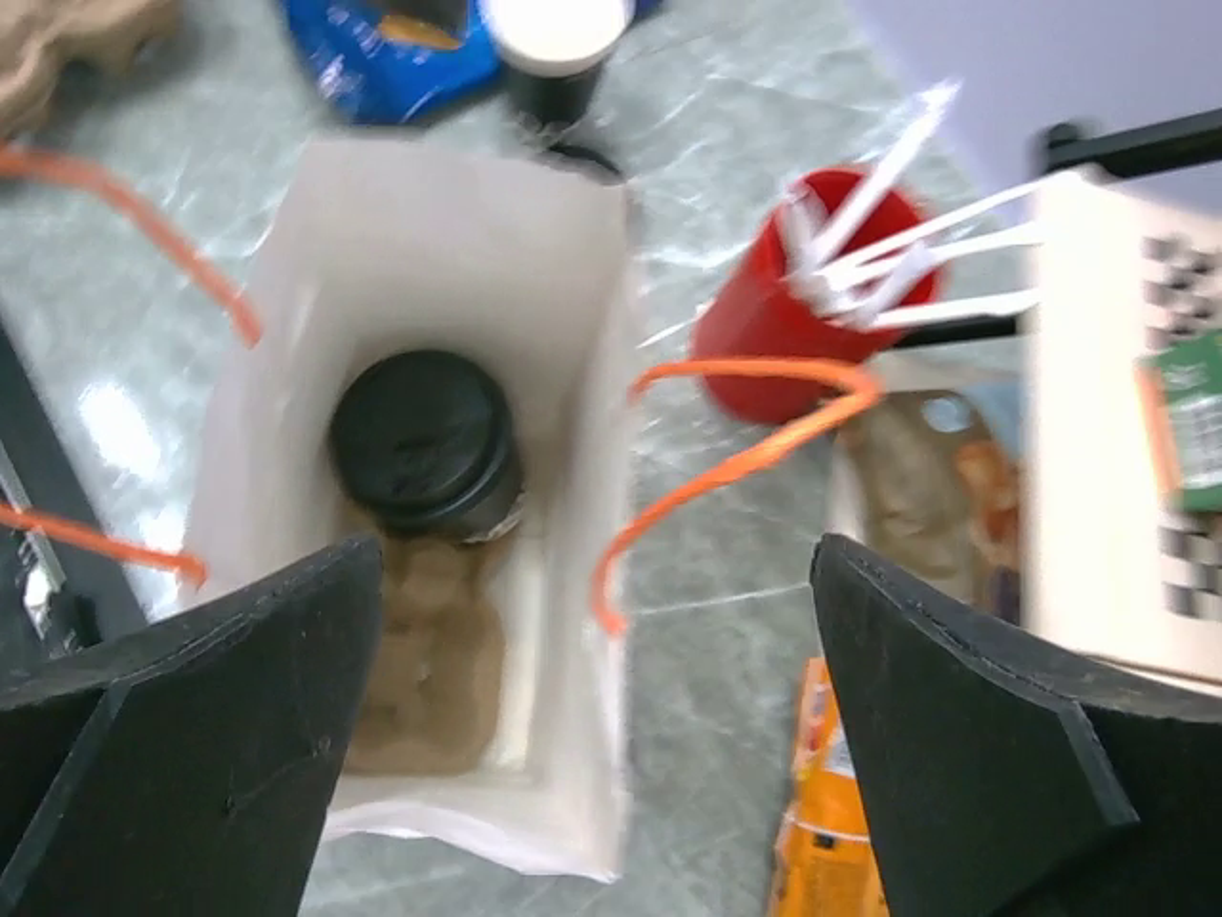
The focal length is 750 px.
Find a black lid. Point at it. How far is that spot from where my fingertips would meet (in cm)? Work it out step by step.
Where the fingertips would meet: pixel (598, 547), depth ≈ 14.9 cm
Black lid: pixel (422, 425), depth ≈ 35.2 cm
Ahead = object depth - fingertip depth = 35.2 - 14.9 = 20.3 cm
Right of the fingertips ≈ -8.9 cm
Down from the fingertips ≈ -3.2 cm
Distance = √(ahead² + right² + down²) = √(20.3² + (-8.9)² + (-3.2)²) = 22.4 cm
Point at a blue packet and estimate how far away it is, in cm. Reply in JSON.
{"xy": [379, 77], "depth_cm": 53.6}
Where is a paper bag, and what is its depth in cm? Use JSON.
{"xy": [405, 247], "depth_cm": 28.8}
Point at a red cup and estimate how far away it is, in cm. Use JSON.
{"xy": [753, 319], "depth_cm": 44.2}
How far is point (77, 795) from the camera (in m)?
0.067
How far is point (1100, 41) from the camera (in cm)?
53.1
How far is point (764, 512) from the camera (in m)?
0.526
